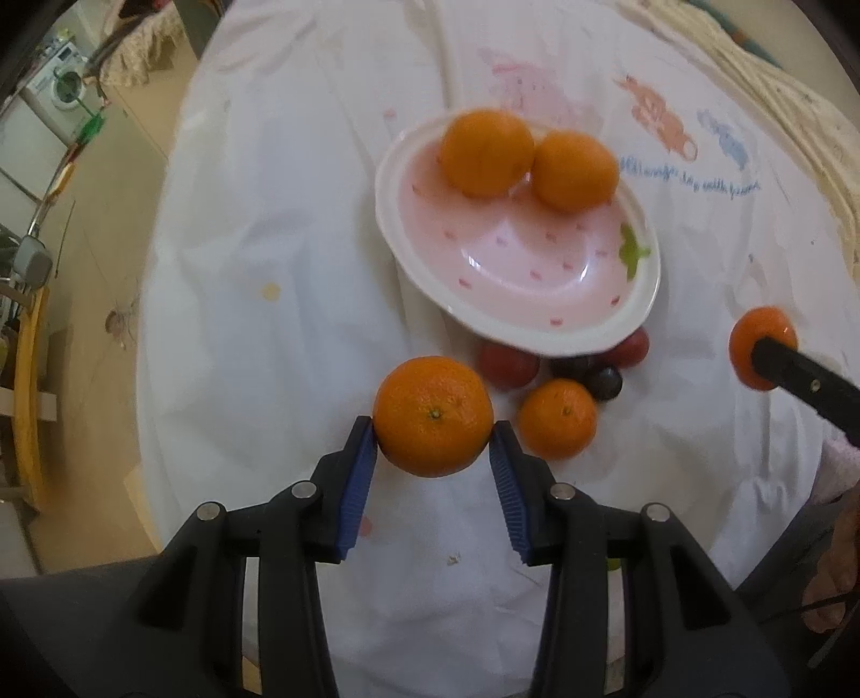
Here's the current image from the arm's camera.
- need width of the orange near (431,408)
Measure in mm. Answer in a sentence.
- The physical width of the orange near (431,408) comes out to 41 mm.
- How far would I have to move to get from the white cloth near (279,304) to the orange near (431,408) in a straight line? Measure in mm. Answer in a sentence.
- The Euclidean distance from the white cloth near (279,304) to the orange near (431,408) measures 101 mm.
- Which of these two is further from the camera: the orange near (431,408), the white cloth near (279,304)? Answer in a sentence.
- As for the orange near (431,408) and the white cloth near (279,304), the farther away is the white cloth.
